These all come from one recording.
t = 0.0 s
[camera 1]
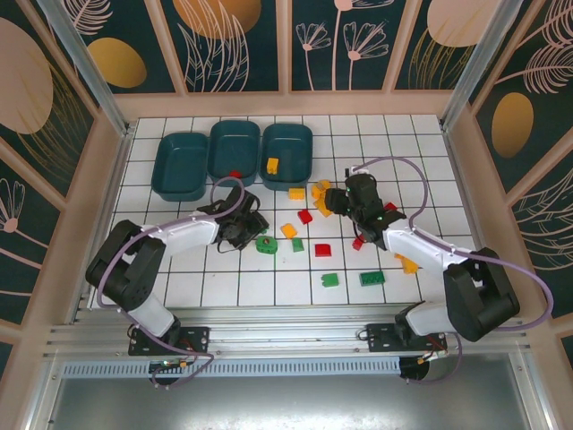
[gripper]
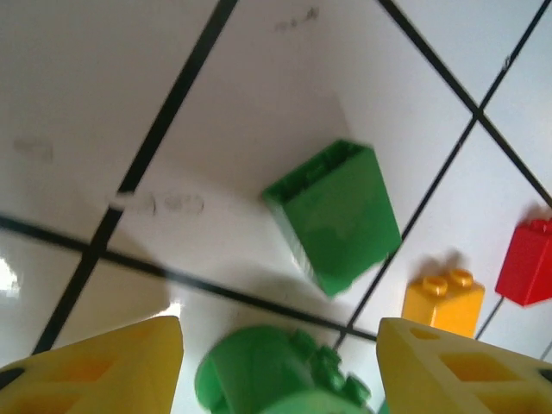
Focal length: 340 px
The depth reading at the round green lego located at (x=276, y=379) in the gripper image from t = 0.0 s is 97 mm.
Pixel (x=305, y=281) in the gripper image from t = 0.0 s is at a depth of 121 mm.
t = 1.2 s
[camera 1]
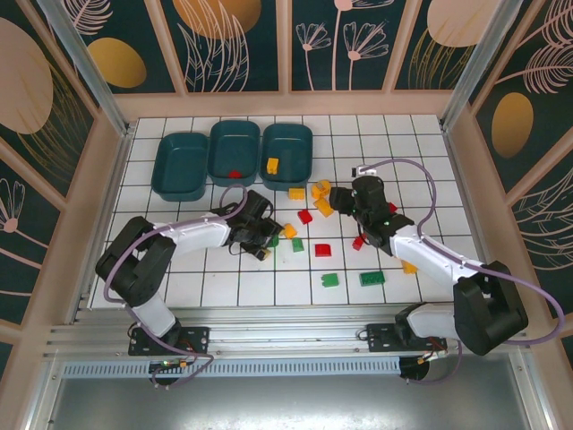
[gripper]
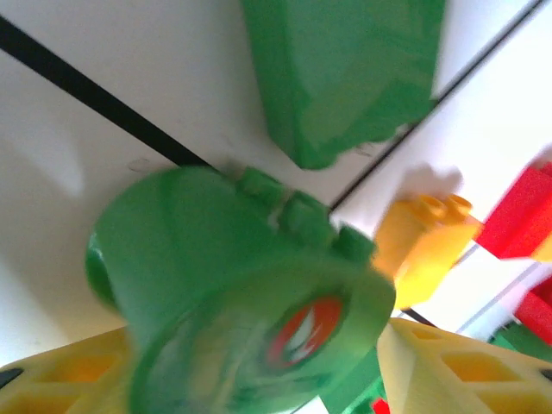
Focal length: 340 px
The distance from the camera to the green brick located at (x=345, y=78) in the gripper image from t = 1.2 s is 57 mm.
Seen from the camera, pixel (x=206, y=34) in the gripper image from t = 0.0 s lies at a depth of 82 mm.
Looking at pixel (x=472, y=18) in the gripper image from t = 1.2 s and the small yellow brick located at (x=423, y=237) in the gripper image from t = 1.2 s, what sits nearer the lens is pixel (x=472, y=18) in the gripper image from t = 1.2 s.
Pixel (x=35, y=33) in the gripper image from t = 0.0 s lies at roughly 68 mm from the camera.
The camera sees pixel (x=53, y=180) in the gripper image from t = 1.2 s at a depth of 60 mm.
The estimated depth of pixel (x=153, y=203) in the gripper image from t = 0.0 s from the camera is 89 mm.
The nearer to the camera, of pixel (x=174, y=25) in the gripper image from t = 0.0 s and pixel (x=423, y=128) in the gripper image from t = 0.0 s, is pixel (x=174, y=25) in the gripper image from t = 0.0 s.
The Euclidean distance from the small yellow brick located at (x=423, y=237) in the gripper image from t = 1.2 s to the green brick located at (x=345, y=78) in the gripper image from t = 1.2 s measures 64 mm.
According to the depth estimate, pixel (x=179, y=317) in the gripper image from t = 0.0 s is 104 mm from the camera.
